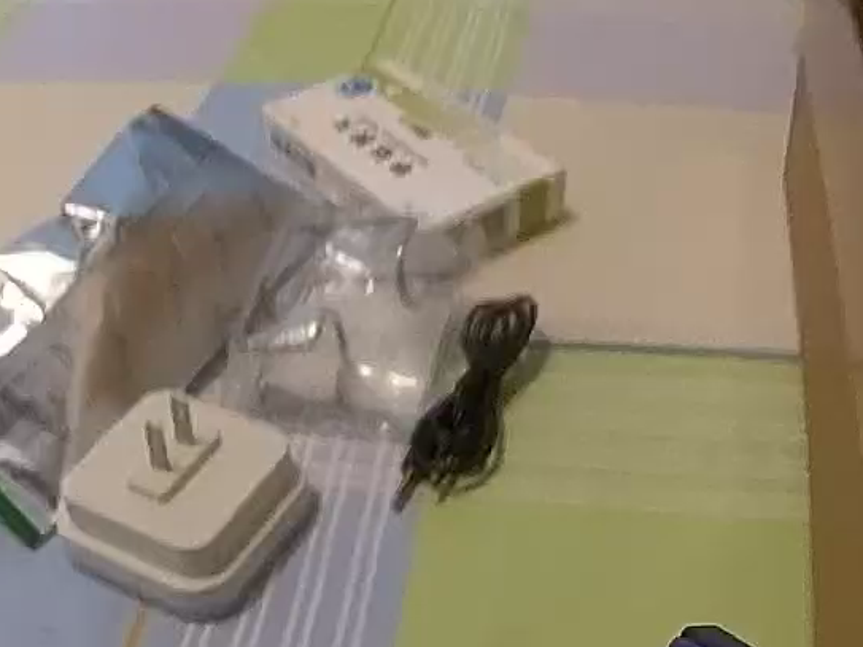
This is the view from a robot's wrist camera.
**Tell me how far into the scene the white two-prong plug adapter sits, measured from the camera.
a. 35 centimetres
b. 52 centimetres**
a

**will need to grip the white two-prong plug adapter, how wide is it
a. 13 centimetres
b. 7 centimetres**
b

